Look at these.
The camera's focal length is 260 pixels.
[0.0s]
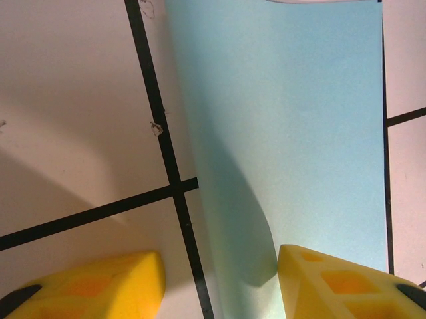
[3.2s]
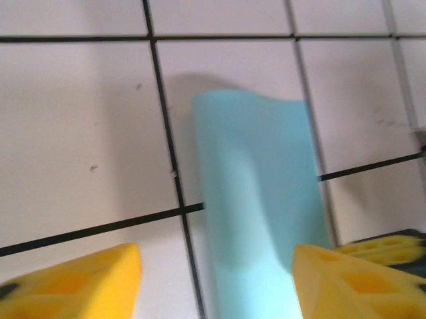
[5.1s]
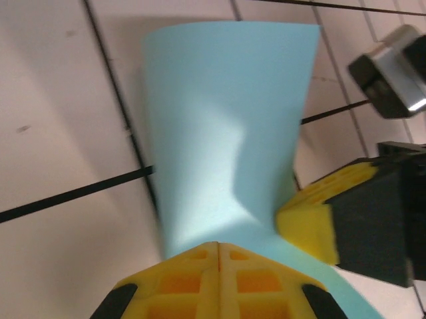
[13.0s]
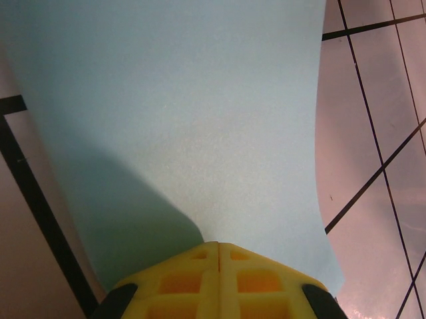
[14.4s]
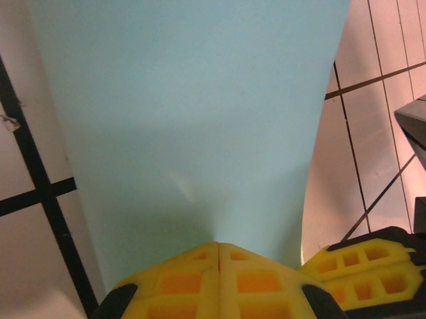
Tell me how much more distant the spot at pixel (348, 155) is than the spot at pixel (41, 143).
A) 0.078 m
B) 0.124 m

B

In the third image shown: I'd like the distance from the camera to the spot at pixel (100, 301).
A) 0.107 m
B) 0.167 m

A

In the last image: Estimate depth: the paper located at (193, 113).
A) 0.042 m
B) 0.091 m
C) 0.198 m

B

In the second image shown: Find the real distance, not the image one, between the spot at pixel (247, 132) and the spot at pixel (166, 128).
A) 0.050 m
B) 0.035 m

A

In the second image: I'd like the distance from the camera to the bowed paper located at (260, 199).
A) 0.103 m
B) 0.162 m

B

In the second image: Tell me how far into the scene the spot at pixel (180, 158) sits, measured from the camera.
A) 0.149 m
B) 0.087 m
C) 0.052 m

A

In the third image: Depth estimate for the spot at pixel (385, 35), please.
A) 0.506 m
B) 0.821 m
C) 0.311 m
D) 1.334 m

C

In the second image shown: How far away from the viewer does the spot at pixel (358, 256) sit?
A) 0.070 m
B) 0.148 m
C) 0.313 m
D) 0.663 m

B

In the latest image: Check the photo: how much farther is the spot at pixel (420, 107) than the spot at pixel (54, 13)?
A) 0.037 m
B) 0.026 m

A

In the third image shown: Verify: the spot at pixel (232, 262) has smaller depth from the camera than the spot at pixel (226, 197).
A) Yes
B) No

A

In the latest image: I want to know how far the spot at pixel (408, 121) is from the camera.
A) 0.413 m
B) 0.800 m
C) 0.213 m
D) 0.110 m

D

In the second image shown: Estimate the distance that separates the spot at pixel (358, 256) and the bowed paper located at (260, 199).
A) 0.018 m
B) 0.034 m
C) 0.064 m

C

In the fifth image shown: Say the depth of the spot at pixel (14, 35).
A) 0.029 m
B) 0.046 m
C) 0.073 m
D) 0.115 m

C

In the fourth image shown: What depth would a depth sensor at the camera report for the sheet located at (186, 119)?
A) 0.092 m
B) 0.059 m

A

